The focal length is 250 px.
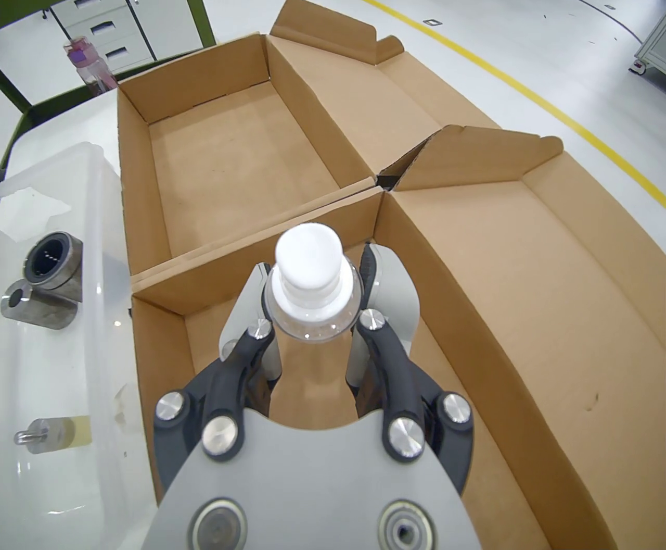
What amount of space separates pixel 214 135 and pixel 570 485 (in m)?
0.487

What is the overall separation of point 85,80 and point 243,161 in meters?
0.687

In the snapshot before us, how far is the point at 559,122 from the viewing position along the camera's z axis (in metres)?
1.207

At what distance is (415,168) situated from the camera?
0.193 m

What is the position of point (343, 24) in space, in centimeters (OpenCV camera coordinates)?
(2.9, -37.7, 36.7)

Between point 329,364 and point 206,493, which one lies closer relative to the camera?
point 206,493

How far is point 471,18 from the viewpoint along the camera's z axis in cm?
178.9

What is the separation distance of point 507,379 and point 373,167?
0.185 metres

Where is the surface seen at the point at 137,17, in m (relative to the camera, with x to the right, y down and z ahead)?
(-1.034, -1.376, 1.230)

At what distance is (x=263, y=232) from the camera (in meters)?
0.195

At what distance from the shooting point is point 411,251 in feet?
0.666

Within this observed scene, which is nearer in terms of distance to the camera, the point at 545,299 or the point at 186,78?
the point at 545,299

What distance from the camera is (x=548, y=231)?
238 mm

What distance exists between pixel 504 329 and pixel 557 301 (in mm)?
75

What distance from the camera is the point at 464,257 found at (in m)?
0.180

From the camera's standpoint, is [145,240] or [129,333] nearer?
[129,333]

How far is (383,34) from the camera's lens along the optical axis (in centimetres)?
167.4
